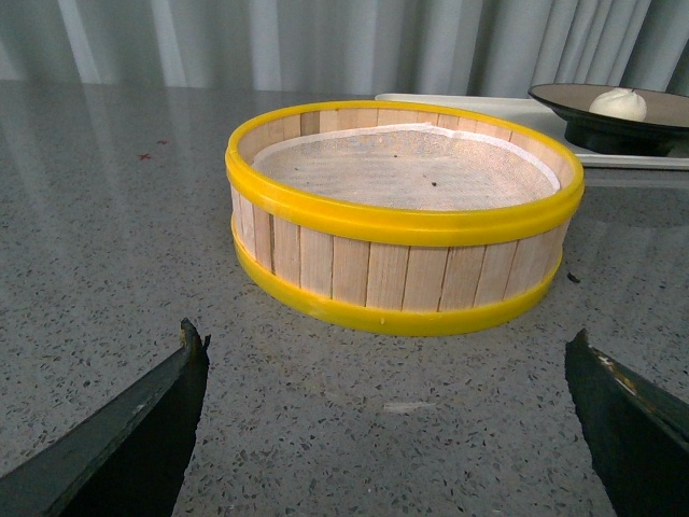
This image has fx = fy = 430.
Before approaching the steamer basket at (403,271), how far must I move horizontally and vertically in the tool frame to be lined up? right: 1.8 centimeters / down: 3.0 centimeters
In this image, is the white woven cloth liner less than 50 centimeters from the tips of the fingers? yes
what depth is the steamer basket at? approx. 19.4 centimeters
